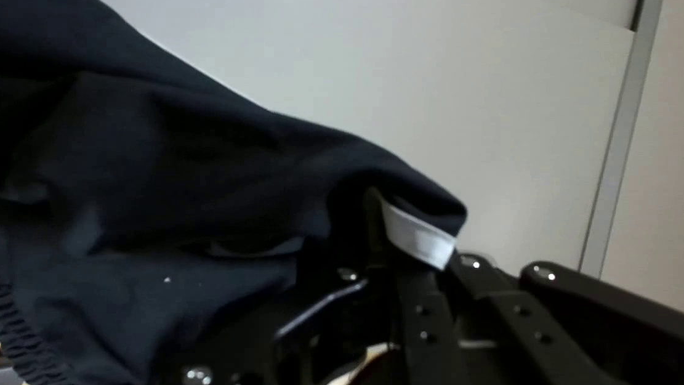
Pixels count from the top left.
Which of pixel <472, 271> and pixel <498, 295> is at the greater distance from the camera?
Pixel <472, 271>.
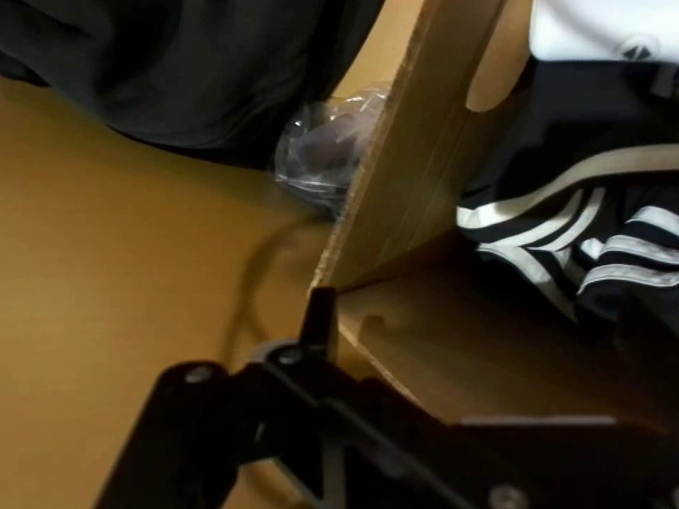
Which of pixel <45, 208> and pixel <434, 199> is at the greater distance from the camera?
Pixel <45, 208>.
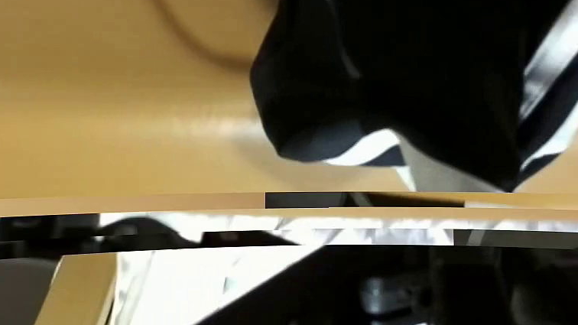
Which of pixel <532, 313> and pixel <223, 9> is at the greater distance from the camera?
Pixel <223, 9>.
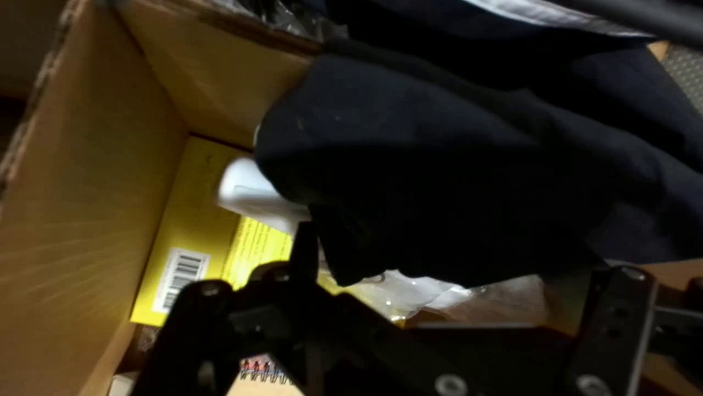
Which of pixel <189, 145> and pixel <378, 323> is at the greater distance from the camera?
Pixel <189, 145>.
